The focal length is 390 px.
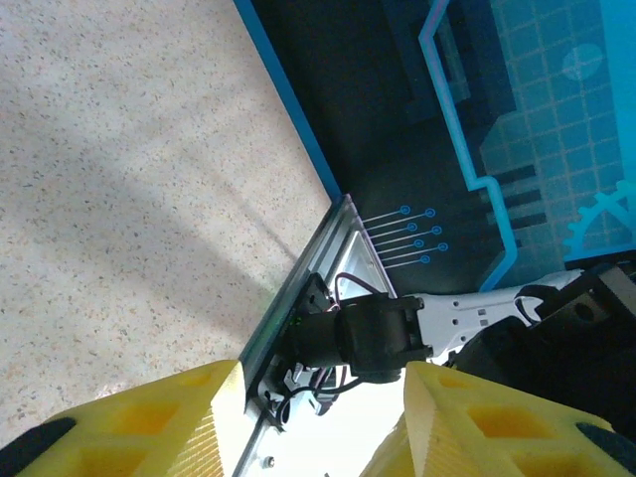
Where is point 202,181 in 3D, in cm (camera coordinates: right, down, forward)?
(-11.7, -5.7, 39.1)

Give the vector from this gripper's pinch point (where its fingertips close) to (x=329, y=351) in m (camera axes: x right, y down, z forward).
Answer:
(0.011, 0.086, 0.319)

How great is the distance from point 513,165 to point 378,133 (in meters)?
0.214

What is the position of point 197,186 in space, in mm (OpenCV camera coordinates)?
(-119, -51, 383)

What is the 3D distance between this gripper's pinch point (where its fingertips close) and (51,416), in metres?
0.227

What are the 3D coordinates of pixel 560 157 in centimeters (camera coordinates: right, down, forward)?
(35.9, -11.9, 56.6)

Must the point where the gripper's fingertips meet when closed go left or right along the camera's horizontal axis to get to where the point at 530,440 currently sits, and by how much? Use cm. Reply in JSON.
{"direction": "right", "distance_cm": 3.1}

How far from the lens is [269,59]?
1.896 ft

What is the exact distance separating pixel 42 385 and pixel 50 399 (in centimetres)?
1.1

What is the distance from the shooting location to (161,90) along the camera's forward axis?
0.370 meters

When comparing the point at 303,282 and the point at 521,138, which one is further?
the point at 521,138

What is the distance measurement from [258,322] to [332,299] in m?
0.155

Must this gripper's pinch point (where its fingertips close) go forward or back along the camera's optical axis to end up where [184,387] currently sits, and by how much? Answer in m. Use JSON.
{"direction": "back", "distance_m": 0.018}

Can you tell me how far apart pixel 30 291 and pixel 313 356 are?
0.893 ft

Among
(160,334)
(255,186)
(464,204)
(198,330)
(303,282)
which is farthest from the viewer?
(464,204)

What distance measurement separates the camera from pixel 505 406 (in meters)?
0.069

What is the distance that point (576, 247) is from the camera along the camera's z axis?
2.064 feet

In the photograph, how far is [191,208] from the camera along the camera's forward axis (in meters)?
0.370

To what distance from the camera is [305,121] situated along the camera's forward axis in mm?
636

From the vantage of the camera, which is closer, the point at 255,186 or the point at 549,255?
the point at 255,186

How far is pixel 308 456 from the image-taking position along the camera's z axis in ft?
1.427

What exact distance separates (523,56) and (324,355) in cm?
46.6

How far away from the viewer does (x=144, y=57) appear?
361 mm

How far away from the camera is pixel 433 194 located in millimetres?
652

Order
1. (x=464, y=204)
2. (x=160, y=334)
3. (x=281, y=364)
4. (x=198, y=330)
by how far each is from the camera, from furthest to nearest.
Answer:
(x=464, y=204) > (x=281, y=364) > (x=198, y=330) > (x=160, y=334)

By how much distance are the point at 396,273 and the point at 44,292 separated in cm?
61.3

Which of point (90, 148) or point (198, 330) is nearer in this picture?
point (90, 148)
